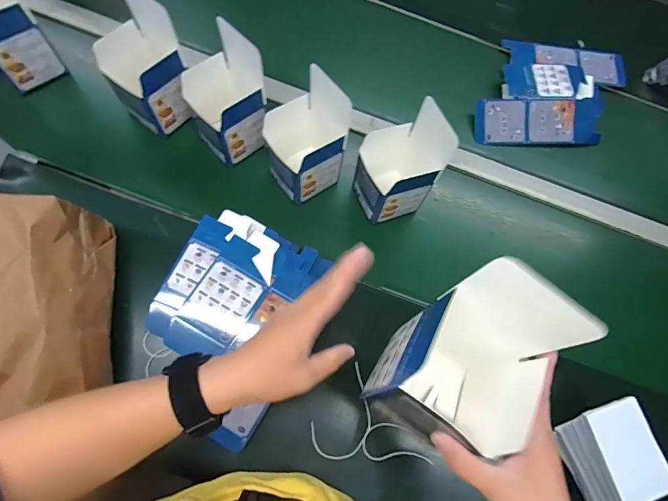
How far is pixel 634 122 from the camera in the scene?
0.736 m

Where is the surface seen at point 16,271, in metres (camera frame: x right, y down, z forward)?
(-0.328, 0.022, 0.438)

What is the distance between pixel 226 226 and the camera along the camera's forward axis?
549mm

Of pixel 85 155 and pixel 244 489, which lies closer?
pixel 244 489

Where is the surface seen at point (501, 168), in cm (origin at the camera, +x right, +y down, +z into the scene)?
(29.1, -14.2, 66.9)

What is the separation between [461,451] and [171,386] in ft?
0.720

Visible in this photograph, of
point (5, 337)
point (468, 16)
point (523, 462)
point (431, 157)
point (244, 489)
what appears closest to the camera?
point (523, 462)

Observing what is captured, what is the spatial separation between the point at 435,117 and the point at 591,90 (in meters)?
0.408

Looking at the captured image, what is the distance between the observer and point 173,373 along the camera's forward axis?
1.023 feet

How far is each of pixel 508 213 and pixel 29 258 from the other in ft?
2.117

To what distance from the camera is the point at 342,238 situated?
2.366 ft

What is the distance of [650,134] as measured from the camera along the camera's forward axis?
0.745 meters

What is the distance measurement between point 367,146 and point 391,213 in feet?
0.359

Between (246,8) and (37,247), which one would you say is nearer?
(37,247)

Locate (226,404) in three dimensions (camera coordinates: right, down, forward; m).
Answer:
(-0.080, 0.116, 0.307)

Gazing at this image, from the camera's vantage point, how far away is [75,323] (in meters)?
0.459

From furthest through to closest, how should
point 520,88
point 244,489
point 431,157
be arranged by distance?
point 520,88
point 431,157
point 244,489

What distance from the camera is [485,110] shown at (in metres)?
0.673

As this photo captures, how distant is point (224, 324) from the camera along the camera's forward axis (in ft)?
1.673

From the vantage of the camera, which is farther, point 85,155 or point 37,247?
point 85,155

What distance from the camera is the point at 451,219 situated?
656 millimetres

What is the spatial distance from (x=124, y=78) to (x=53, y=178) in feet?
0.587

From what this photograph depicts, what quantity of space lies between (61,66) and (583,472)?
95.5 centimetres
